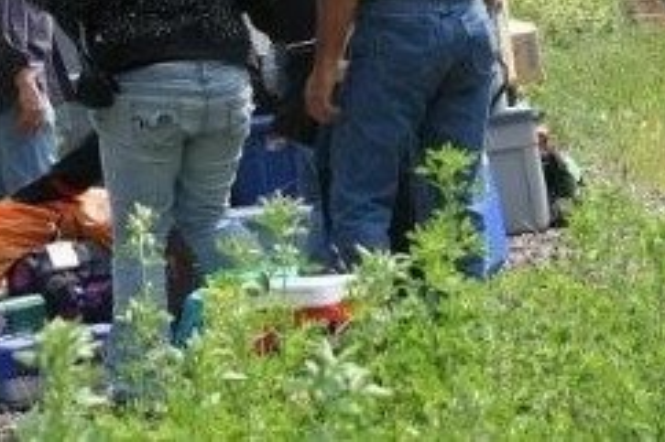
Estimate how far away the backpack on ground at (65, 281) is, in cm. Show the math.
Edges: (5, 281), (112, 281)
Physical size: about 32.7 cm
Size in pixels = 112 - 5 = 107 px
Focal length: about 6080 px
Distance = focal length * physical size / size in pixels = 6080 * 32.7 / 107 = 1858.1 cm
